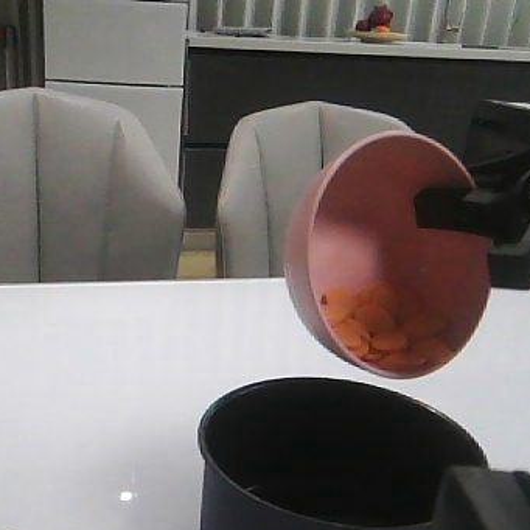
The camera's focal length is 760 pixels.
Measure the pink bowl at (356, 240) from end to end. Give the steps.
Actual size: about 12.8 cm
Opposite edges: (354, 145), (421, 373)
Size in the image = sqrt((421 - 354)^2 + (373 - 145)^2) = 238 px
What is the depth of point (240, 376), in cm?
73.5
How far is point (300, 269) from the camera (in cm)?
38.7
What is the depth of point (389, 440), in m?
0.51
